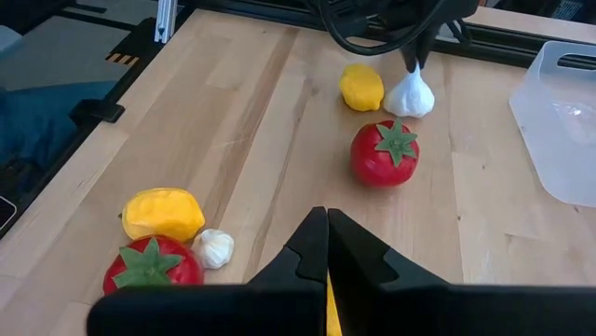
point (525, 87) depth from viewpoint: 39 centimetres
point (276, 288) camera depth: 4 centimetres
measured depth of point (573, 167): 31 centimetres
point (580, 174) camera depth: 31 centimetres
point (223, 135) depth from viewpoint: 36 centimetres
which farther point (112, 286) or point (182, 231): Point (182, 231)
